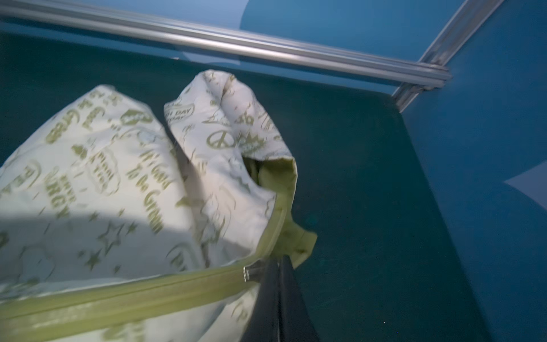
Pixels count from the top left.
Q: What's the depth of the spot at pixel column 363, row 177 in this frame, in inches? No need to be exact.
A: 14
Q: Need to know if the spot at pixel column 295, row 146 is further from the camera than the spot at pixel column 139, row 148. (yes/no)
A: Yes.
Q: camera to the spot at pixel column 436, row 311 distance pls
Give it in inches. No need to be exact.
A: 10
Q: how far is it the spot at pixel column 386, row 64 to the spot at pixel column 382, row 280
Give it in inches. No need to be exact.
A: 14
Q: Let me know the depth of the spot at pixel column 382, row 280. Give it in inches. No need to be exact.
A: 10
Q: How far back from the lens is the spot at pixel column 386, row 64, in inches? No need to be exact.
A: 15
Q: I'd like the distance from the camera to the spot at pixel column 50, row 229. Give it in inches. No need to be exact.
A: 7
